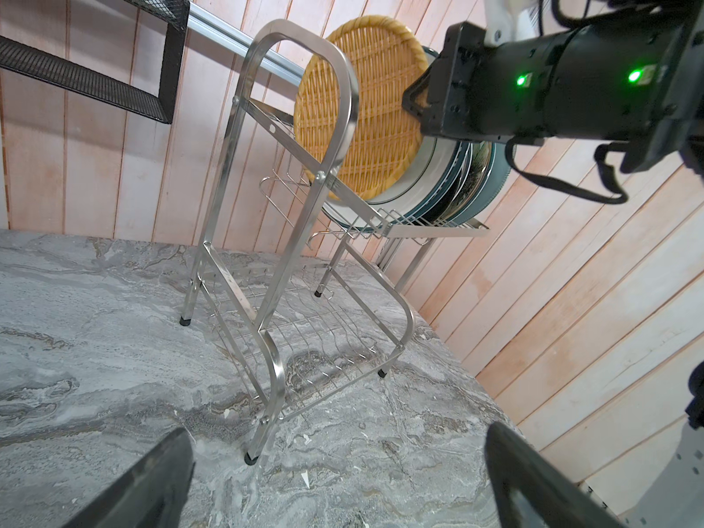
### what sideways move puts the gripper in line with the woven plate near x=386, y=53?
55 mm right

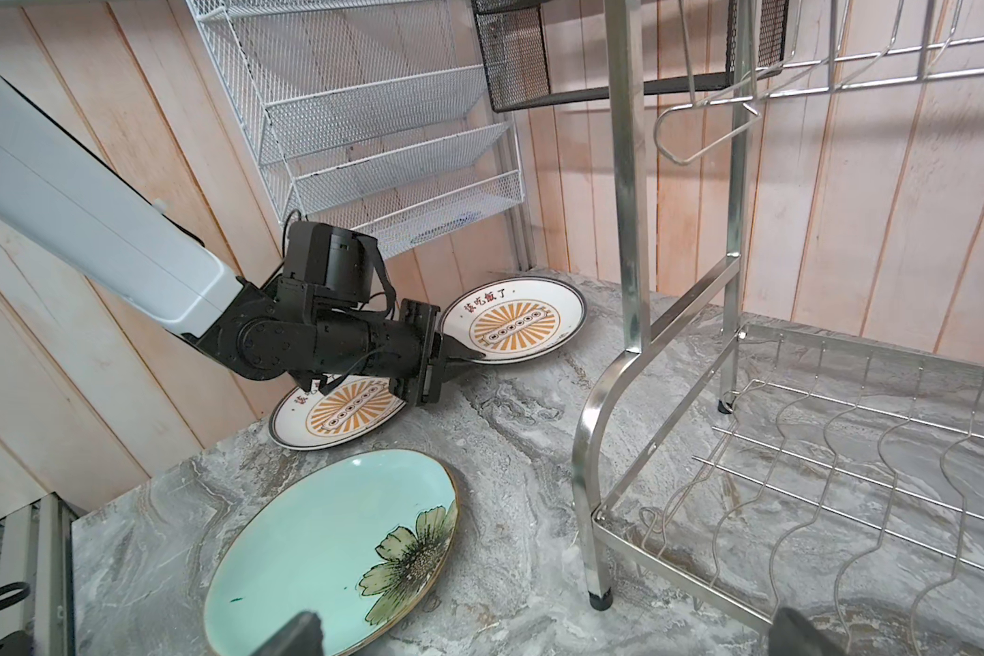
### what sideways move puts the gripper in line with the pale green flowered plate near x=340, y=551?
165 mm left

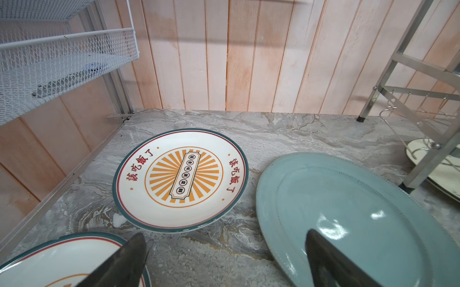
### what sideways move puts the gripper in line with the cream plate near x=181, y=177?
69 mm left

